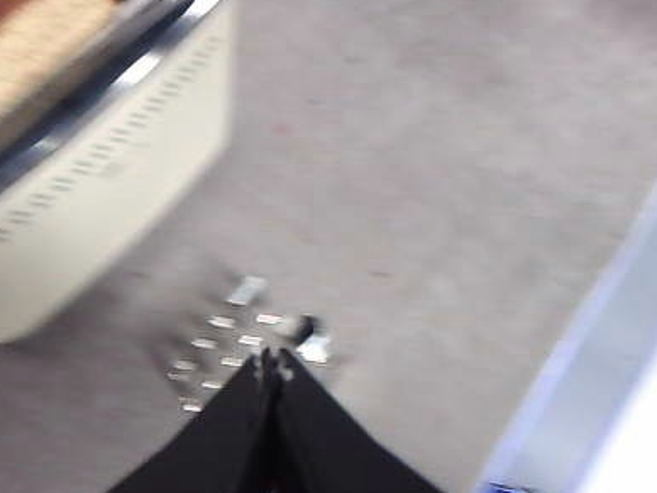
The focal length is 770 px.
**Depth check: which is nearer the camera, the spot at (55, 114) or the spot at (99, 426)?
a: the spot at (55, 114)
b: the spot at (99, 426)**
a

**Distance of the spot at (110, 380) from the lens?
a: 32.9 centimetres
b: 49.1 centimetres**
b

**Say the depth of the spot at (253, 366).
a: 12.7 centimetres
b: 8.3 centimetres
c: 5.5 centimetres**
a

**Find the distance between the spot at (444, 358) and the camera.
a: 175.4 centimetres
b: 29.3 centimetres
c: 96.7 centimetres
d: 53.3 centimetres**
d

**Straight-line distance, the spot at (99, 426) to the spot at (571, 248)?
a: 142.1 centimetres
b: 89.6 centimetres
c: 35.7 centimetres
d: 56.5 centimetres**
c

**Tell me how far into the scene the spot at (571, 248) sits, measured from the camera.
a: 35.4 centimetres
b: 21.5 centimetres
c: 58.3 centimetres**
c

**how far apart the spot at (512, 310) and the spot at (253, 366)
a: 45.1 centimetres
b: 68.5 centimetres**
a

**Quick one: depth of the spot at (512, 310)?
a: 55.5 centimetres
b: 99.4 centimetres**
a

